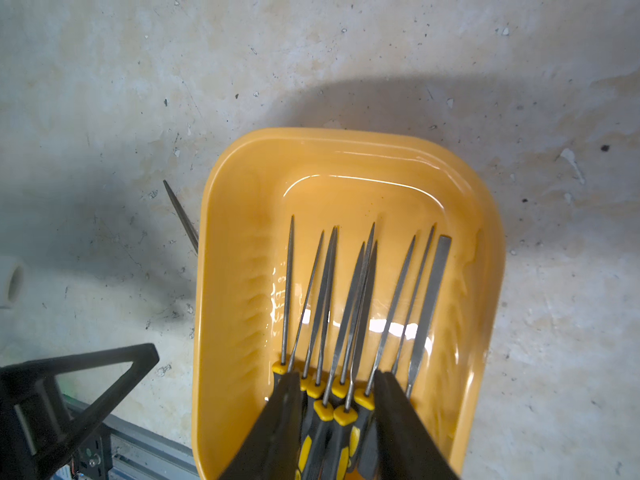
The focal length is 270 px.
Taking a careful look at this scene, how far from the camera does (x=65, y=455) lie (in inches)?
6.31

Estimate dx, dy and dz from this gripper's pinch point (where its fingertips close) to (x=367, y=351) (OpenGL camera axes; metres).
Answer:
(0.033, -0.030, -0.108)

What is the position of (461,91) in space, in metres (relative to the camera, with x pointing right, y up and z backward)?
(0.088, 0.087, -0.163)

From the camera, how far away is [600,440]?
0.513 ft

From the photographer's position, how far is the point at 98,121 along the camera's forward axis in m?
0.304

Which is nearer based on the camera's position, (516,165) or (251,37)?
(516,165)

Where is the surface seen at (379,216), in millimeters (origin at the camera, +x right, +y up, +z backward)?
(43, 16, -190)

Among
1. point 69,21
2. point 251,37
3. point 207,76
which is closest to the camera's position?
point 251,37

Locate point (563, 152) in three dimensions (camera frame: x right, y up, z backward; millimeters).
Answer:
(138, 46, -147)

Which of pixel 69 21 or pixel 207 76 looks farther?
pixel 69 21

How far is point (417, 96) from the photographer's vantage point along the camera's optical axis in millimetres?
173

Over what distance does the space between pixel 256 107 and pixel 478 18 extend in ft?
0.535

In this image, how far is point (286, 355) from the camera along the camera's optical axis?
232 mm

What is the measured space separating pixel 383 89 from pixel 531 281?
0.487ft

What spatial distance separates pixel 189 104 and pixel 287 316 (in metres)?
0.201

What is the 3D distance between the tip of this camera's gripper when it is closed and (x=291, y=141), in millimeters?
113

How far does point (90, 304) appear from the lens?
0.351 meters

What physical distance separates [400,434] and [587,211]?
0.544 ft

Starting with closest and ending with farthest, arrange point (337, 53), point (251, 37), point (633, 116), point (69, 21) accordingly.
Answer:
point (633, 116), point (337, 53), point (251, 37), point (69, 21)

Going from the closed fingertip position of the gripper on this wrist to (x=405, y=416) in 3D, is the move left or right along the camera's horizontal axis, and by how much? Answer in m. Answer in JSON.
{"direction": "right", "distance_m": 0.018}

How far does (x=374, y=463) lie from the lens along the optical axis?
196 millimetres

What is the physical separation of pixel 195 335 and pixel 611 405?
252 mm

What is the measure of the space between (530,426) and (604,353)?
0.062m

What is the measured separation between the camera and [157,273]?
294mm

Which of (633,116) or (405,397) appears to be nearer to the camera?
(405,397)

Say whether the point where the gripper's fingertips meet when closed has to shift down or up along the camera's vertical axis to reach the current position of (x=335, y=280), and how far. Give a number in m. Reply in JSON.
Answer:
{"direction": "up", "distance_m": 0.020}

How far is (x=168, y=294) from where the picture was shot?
291mm
